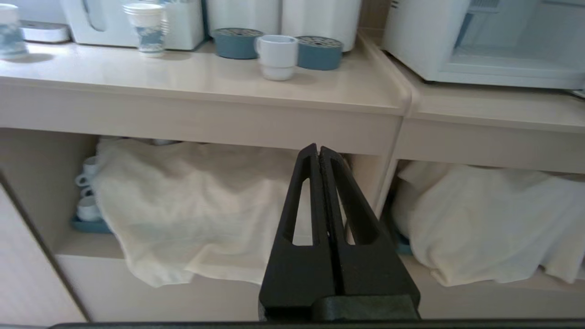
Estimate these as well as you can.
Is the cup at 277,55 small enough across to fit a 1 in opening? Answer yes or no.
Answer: no
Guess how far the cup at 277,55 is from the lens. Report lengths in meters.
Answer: approx. 0.560 m
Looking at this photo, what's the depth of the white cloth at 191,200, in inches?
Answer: approx. 31.1 in
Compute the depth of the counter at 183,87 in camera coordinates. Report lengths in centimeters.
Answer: approx. 53.1 cm
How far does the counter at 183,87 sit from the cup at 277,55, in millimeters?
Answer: approx. 182 mm
